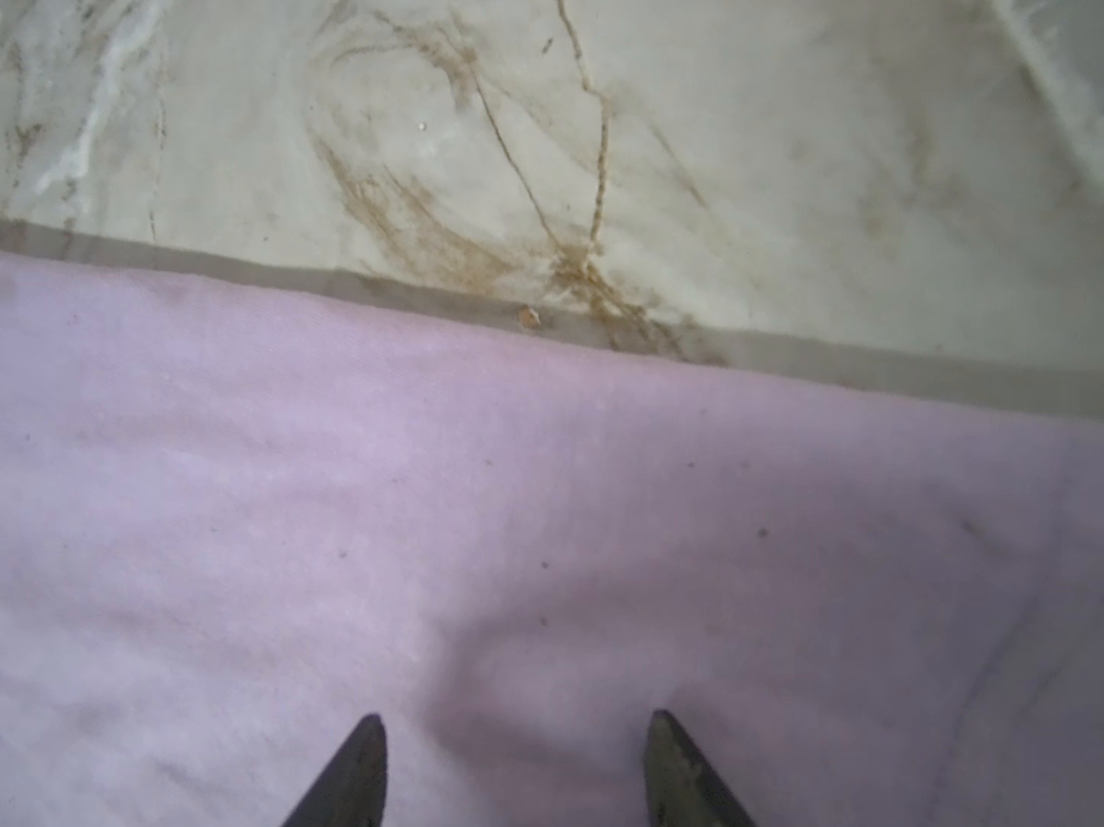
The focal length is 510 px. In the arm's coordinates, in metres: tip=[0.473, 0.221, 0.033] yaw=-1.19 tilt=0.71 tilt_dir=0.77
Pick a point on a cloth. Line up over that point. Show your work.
Cloth: pixel (192, 519)
Where the gripper would land: (529, 721)
Gap right in the picture ~ -0.089 m
Gap up in the picture ~ 0.040 m
Picture right, in the arm's axes = (cos(yaw), sin(yaw)) = (cos(-1.19), sin(-1.19)) = (0.372, -0.928)
Picture up, in the arm's axes = (-sin(yaw), cos(yaw)) = (0.928, 0.372)
Move = gap right * picture right + gap up * picture up = -0.089 * (0.372, -0.928) + 0.040 * (0.928, 0.372) = (0.004, 0.097) m
New position = tip + move = (0.473, 0.221) + (0.004, 0.097) = (0.477, 0.318) m
Length of the move = sqrt(0.004**2 + 0.097**2) = 0.097 m
Lined up before moving (within 0.02 m)? 0.097 >= 0.02, so no
